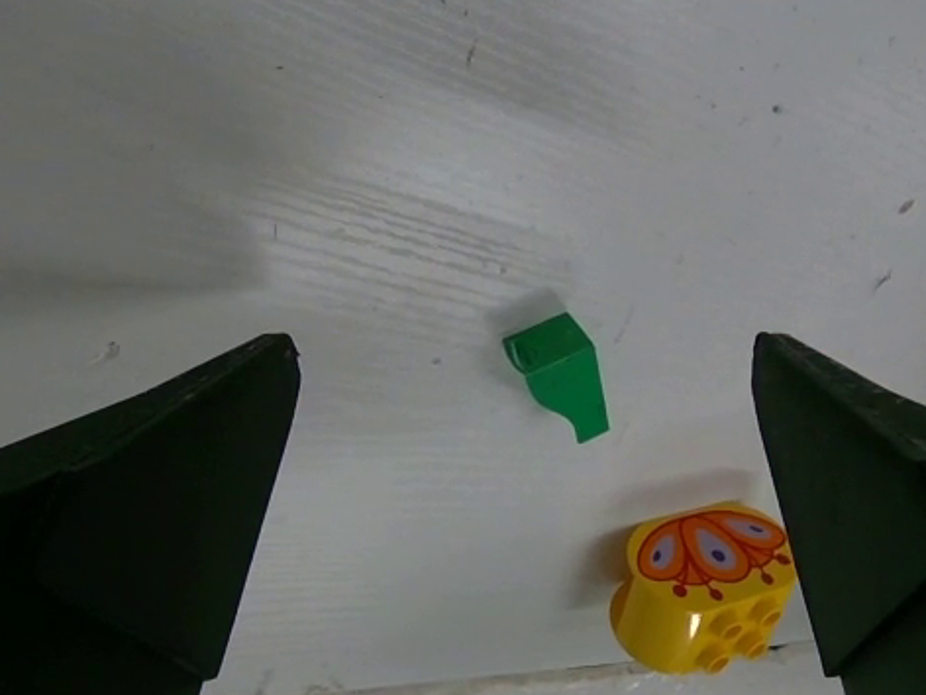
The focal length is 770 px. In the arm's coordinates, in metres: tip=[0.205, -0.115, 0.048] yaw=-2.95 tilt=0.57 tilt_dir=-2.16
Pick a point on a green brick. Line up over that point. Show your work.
Green brick: at (556, 374)
Where the gripper would land: (457, 266)
Gap right in the image ≈ 0.020 m
Gap up in the image ≈ -0.028 m
Image right, in the arm's axes = (cos(yaw), sin(yaw)) = (cos(-2.95), sin(-2.95)) = (-0.982, -0.190)
Image up, in the arm's axes = (-sin(yaw), cos(yaw)) = (0.190, -0.982)
Move = gap right × image right + gap up × image up = 0.020 × (-0.982, -0.190) + (-0.028) × (0.190, -0.982) = (-0.025, 0.024) m
Target = tip + move = (0.205, -0.115) + (-0.025, 0.024) = (0.180, -0.091) m
Length of the move = √((-0.025)² + 0.024²) = 0.035 m
Lined up already (within 0.02 m)? 0.035 ≥ 0.02, so no
